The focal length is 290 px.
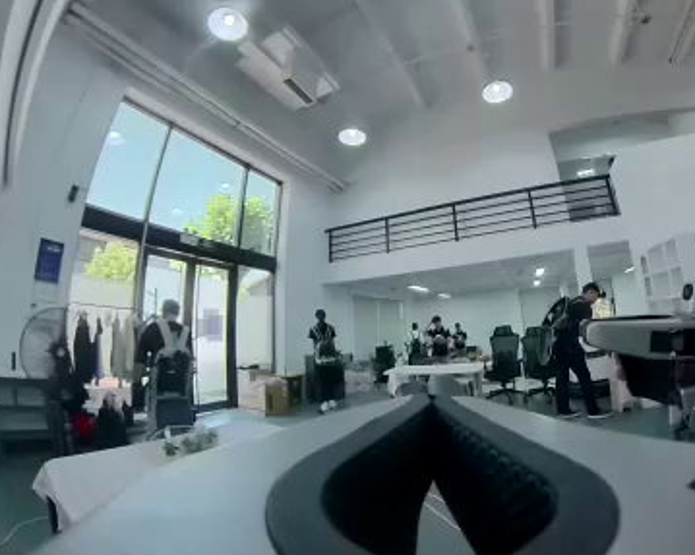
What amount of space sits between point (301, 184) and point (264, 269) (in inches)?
80.77

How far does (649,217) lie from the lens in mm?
2440

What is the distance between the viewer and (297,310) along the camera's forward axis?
5988 millimetres

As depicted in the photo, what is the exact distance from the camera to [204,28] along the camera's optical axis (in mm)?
3464

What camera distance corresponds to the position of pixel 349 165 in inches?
270.57

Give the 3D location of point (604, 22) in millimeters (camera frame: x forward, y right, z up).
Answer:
(2616, 4059, 4381)

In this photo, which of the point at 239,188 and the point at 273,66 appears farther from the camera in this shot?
the point at 239,188

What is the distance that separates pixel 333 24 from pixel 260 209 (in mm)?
3659

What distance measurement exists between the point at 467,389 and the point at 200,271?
4.465m

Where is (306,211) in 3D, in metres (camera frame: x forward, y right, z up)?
(6.469, -0.919, 1.436)

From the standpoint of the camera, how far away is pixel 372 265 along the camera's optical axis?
20.439 feet

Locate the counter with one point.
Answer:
(91, 474)

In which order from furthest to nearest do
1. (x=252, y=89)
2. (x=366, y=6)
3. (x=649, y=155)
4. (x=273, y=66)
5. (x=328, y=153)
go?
(x=328, y=153) > (x=252, y=89) > (x=273, y=66) > (x=366, y=6) > (x=649, y=155)

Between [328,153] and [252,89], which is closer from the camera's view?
[252,89]

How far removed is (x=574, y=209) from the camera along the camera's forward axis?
4.051 metres

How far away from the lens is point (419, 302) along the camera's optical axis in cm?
695.6

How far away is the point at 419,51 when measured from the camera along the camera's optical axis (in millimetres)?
4205

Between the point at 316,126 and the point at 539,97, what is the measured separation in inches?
189.02
